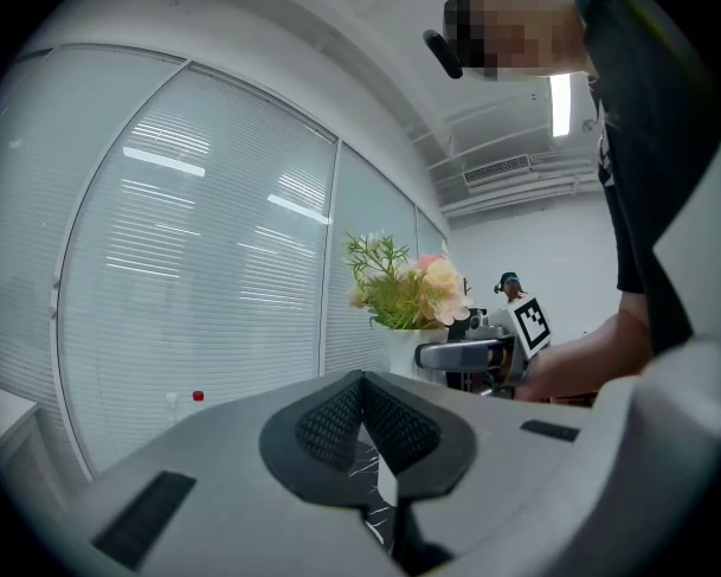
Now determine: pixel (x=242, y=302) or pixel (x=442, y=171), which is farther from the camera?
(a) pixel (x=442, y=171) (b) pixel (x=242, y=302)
(a) pixel (x=442, y=171)
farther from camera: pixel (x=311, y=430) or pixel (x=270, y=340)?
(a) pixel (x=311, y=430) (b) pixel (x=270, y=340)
(b) pixel (x=270, y=340)
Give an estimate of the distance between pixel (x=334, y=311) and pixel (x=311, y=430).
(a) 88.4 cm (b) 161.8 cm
(a) 88.4 cm
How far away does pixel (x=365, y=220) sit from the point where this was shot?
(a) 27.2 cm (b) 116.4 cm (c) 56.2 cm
(b) 116.4 cm
